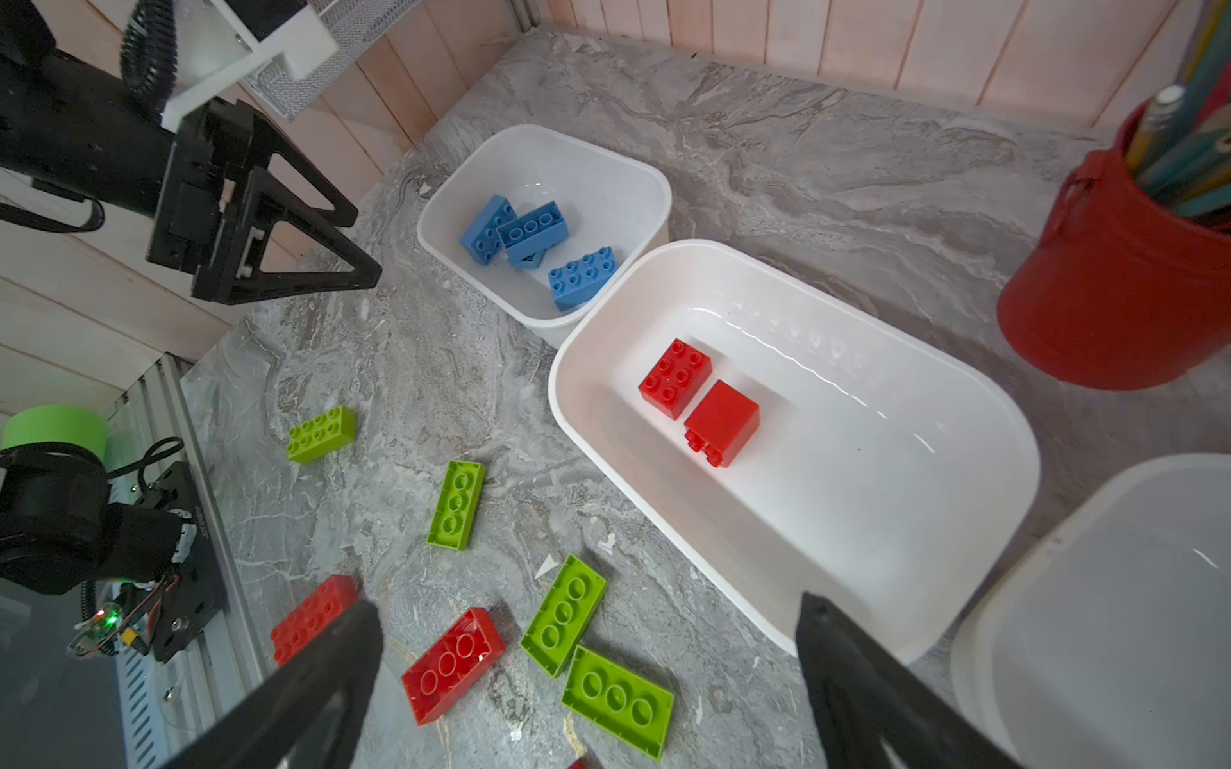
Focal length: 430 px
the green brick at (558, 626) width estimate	33 mm
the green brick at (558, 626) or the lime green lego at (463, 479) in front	the green brick
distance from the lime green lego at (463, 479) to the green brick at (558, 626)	137 mm
